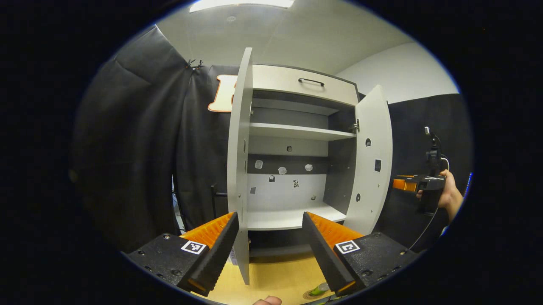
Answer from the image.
- depth to the cabinet at (297, 169): 29 inches
- sensor-to-surface at (314, 199) distance: 30 inches
- the surface at (286, 59) range from camera: 63 inches
